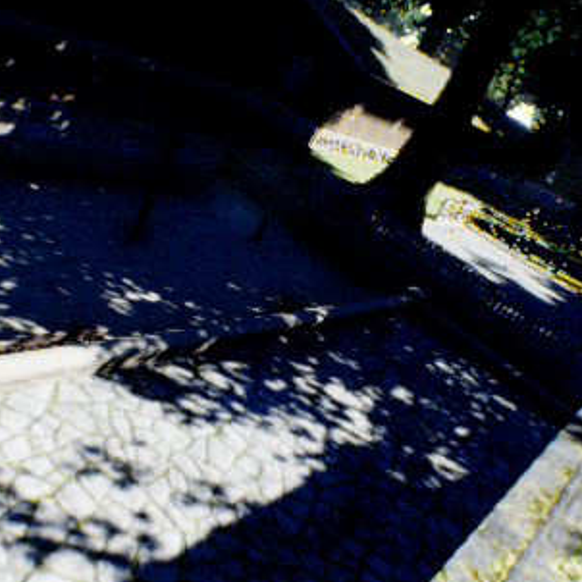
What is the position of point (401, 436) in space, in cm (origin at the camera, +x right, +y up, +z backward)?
(184, -245, -1040)

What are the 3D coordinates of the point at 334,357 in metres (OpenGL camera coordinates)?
(0.81, -1.28, -11.79)

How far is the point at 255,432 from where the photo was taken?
8534 mm

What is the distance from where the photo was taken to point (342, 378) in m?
11.2

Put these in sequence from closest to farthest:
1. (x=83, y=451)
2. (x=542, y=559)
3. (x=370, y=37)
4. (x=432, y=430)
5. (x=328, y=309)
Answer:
(x=542, y=559), (x=83, y=451), (x=432, y=430), (x=328, y=309), (x=370, y=37)

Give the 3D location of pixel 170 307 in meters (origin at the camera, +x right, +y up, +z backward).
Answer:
(-2.50, -0.35, -12.60)

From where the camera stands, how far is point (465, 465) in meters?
10.6

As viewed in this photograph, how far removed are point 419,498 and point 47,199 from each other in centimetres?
1055

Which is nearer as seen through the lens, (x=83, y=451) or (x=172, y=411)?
(x=83, y=451)

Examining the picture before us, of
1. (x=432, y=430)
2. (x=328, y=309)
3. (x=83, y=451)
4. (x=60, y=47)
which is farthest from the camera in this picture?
(x=60, y=47)

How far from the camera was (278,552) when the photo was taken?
6827mm

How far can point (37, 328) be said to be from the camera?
9.89m

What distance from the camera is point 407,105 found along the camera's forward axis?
35985 millimetres

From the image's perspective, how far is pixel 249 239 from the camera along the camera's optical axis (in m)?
18.4

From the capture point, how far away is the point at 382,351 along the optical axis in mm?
13132

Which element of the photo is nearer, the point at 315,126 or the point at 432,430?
the point at 432,430

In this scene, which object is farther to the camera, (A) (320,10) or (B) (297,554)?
(A) (320,10)

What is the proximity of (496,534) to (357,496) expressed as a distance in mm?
5003

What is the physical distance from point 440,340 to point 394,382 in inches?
151

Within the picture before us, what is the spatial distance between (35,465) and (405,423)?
6580mm

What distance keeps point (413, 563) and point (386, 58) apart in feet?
100

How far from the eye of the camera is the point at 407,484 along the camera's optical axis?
9226mm

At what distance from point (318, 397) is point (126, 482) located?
167 inches
